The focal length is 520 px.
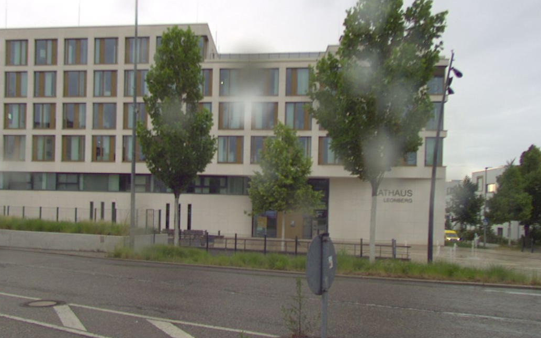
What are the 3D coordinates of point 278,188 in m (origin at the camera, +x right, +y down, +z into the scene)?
(0.36, 1.03, 28.11)

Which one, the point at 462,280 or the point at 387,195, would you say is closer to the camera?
the point at 462,280

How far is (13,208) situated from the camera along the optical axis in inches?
2014

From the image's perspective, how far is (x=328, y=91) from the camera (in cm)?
1571

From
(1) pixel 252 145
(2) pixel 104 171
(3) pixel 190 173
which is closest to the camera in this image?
(3) pixel 190 173

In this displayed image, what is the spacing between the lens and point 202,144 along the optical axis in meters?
17.7

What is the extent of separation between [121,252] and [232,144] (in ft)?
131

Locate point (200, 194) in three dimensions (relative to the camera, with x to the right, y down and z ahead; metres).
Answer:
(-7.17, 2.55, 52.94)

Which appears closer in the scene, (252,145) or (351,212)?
(351,212)

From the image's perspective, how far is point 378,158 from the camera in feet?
50.5

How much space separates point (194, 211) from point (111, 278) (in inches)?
1582

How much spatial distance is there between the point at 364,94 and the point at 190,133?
5.77 m

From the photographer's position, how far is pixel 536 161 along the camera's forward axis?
77.0 meters

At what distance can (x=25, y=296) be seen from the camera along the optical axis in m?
8.91

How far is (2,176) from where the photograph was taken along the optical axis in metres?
51.9

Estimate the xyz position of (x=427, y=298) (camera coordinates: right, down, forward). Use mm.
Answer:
(2798, 2280, 9802)

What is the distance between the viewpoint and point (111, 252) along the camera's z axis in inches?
676

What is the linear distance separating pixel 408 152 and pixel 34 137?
46.0 m

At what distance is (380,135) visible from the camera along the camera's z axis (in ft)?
49.3

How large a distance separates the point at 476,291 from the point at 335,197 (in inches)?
1669

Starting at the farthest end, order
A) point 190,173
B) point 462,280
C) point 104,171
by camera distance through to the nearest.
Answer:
point 104,171 → point 190,173 → point 462,280

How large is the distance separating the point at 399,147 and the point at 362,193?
125 ft

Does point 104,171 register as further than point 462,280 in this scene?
Yes
